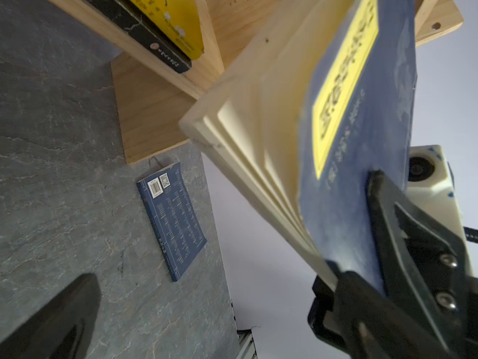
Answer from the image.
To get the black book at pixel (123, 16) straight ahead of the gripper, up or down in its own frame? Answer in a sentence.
Go up.
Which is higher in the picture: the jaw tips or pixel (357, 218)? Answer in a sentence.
In the picture, pixel (357, 218) appears higher than the jaw tips.
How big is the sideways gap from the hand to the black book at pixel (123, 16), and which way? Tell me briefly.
About 0.050 meters to the left.
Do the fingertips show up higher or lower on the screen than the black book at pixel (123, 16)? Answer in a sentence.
The fingertips are lower in the photo.
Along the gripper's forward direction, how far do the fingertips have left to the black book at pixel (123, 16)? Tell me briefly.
0.099 meters in the pointing direction.
